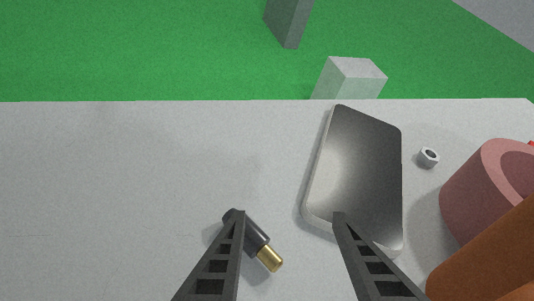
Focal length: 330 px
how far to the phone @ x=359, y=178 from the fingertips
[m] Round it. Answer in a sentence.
From the end effector fingertips to the phone @ x=359, y=178 it is 0.12 meters.
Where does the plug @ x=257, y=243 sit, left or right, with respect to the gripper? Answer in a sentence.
To center on the plug @ x=257, y=243, the arm must translate left.
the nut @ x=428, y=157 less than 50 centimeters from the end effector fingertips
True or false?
True
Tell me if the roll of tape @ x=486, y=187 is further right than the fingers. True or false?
True
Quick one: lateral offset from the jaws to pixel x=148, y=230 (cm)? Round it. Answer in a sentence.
The lateral move that lines the hand up with pixel x=148, y=230 is 7 centimeters to the left.
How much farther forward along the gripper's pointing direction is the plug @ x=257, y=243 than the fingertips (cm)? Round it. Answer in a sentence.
Along where the gripper points, the separation between its tips and the plug @ x=257, y=243 is 3 centimeters.
